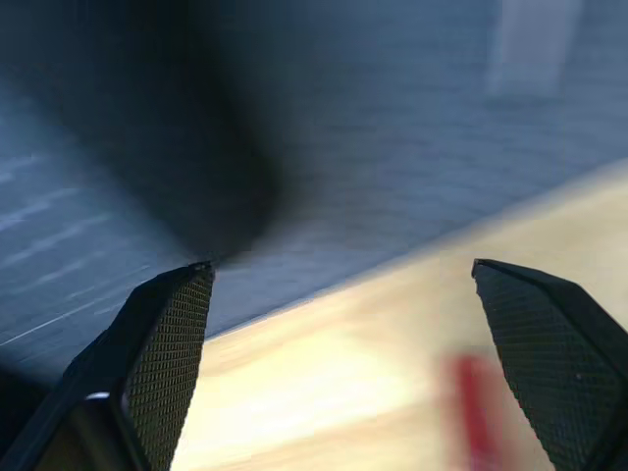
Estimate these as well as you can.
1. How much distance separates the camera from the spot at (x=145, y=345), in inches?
2.5
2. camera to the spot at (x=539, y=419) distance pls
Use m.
0.076
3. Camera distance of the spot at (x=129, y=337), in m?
0.064
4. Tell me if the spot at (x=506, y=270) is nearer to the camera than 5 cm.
No
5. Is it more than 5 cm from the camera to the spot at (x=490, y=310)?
Yes
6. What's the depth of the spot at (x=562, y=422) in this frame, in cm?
6.9
